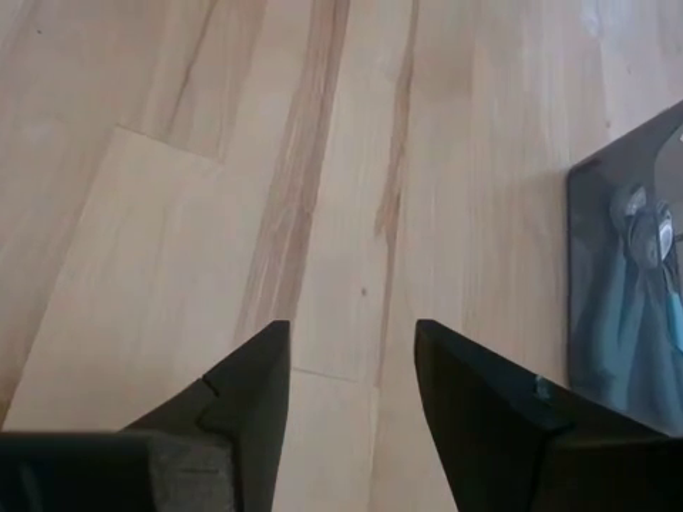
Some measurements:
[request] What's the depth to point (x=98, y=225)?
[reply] about 167 mm
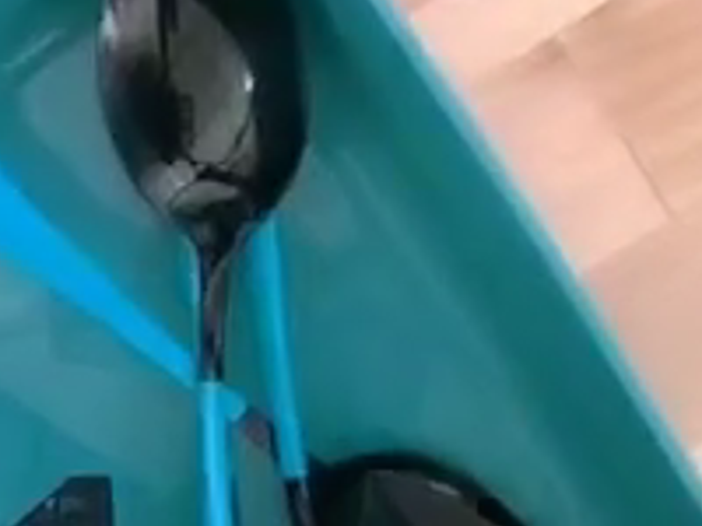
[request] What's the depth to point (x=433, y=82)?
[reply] about 208 mm
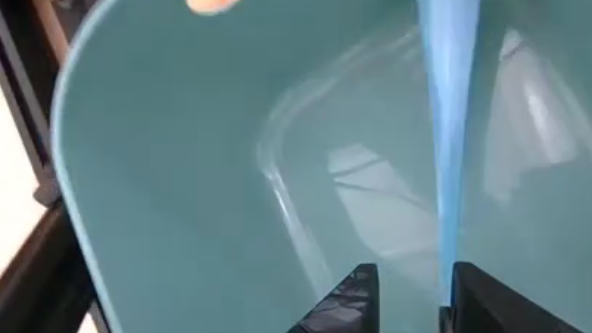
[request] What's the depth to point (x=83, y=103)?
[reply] about 150 mm
